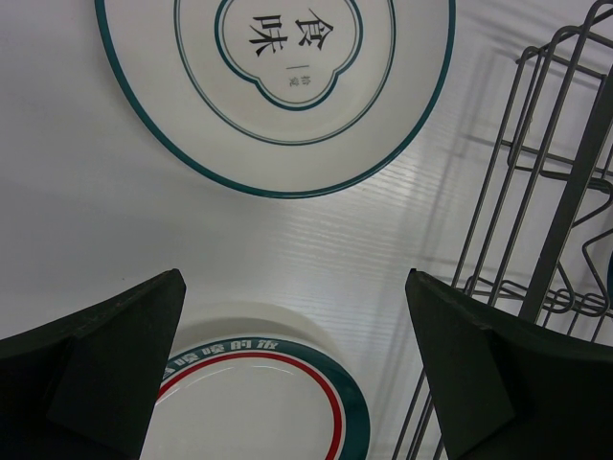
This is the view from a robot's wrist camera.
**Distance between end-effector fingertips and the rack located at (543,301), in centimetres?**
~12.9 centimeters

